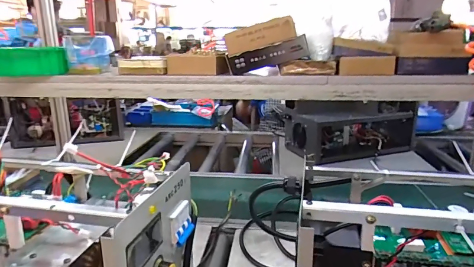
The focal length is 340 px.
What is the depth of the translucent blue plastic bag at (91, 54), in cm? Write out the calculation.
Edge pixels: (63, 47), (114, 47)
Physical size ≈ 14.5 cm
Size in pixels = 114 - 63 = 51 px
Depth = focal length · physical size / size in pixels = 340 · 14.5 / 51 = 96.7 cm
